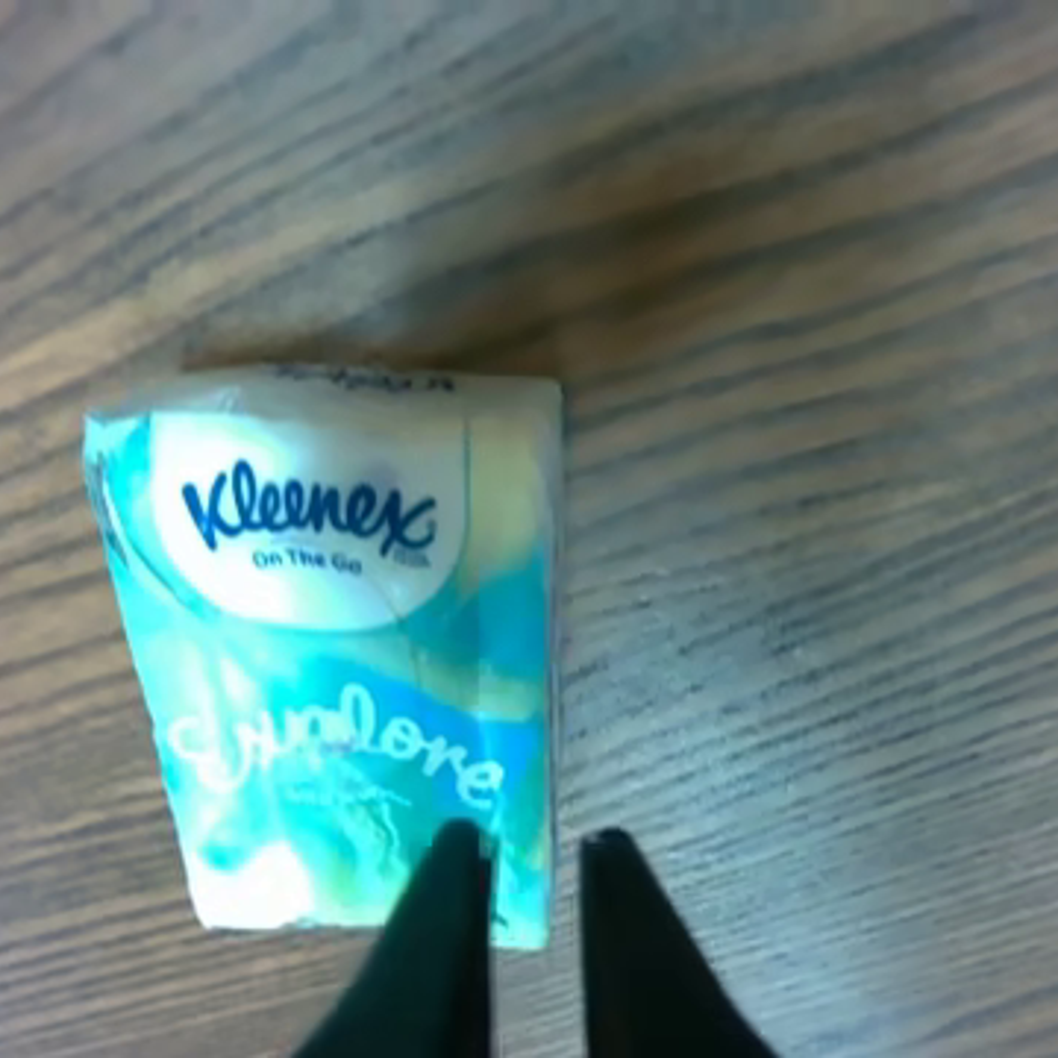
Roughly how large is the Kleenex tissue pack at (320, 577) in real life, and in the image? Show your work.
True span ≈ 7.2 cm
Edge pixels: (312, 925), (325, 370)
Span in the image = √((325 - 312)² + (925 - 370)²) = 555 px
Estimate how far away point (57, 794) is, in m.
0.159
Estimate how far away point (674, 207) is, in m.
0.116
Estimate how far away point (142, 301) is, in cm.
12.4
